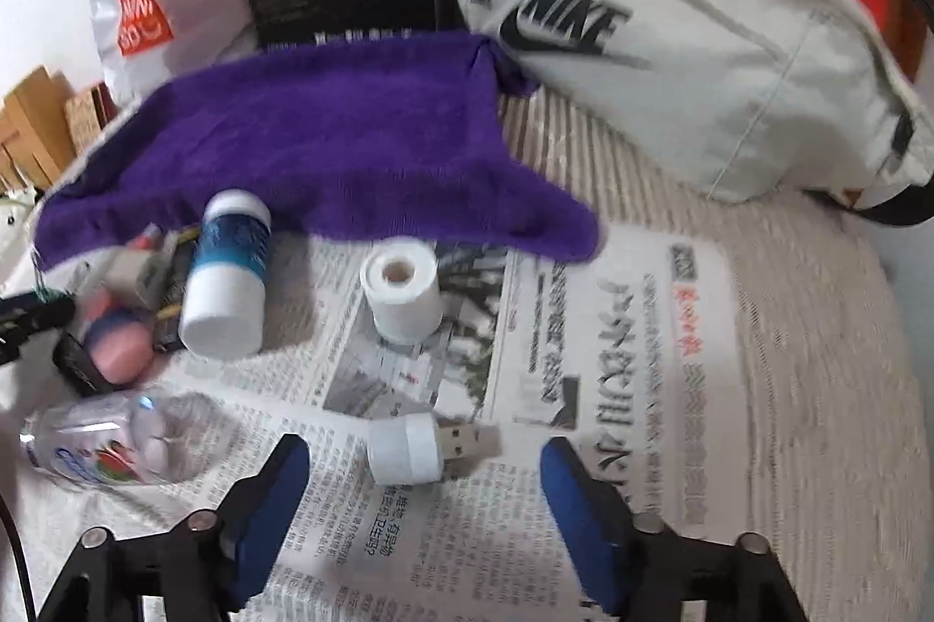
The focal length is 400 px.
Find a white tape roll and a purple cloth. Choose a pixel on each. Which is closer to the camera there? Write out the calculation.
White tape roll: pixel (399, 273), depth: about 14.9 cm
Purple cloth: pixel (363, 138), depth: about 23.3 cm
Depths: 14.9 < 23.3
Answer: white tape roll
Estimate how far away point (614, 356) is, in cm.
14.9
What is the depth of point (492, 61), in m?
0.23
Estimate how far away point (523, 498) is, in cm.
12.6
